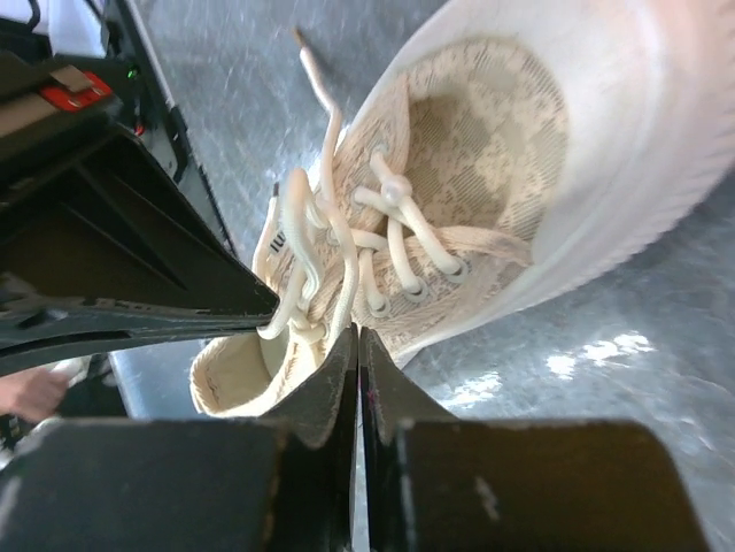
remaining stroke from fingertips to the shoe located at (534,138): 2.0 centimetres
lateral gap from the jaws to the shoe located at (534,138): 4.5 centimetres to the right
